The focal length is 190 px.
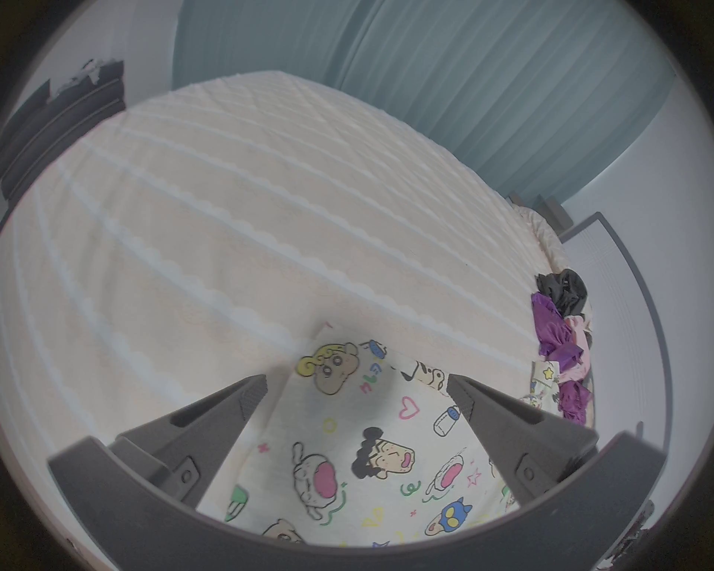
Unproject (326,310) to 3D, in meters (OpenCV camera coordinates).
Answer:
(-0.028, 0.024, 0.178)

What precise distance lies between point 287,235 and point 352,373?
15.3 cm

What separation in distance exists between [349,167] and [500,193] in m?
1.440

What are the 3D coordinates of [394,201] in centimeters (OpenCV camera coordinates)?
(6.6, -14.5, 31.5)

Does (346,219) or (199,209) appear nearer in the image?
(199,209)

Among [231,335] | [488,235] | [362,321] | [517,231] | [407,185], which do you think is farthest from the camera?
[517,231]

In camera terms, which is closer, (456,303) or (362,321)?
(362,321)

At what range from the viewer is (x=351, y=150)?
35.2cm

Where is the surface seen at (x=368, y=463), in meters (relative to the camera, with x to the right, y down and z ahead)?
(0.010, 0.148, 0.125)

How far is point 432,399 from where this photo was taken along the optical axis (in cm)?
17.6

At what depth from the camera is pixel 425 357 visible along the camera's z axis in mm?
197

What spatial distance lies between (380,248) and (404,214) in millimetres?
105

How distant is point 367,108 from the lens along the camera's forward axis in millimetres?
614

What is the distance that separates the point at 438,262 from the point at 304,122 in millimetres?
423

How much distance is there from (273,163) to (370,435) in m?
0.355

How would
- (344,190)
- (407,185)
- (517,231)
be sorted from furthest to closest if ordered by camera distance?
(517,231) → (407,185) → (344,190)

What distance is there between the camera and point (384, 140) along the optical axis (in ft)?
1.518

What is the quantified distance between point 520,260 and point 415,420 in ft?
1.994

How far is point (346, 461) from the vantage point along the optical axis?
12.2 centimetres

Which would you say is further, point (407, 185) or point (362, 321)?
point (407, 185)

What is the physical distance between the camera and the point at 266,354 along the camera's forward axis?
0.461 ft

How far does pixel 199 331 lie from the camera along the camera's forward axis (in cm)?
12.5

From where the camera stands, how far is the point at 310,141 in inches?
12.37
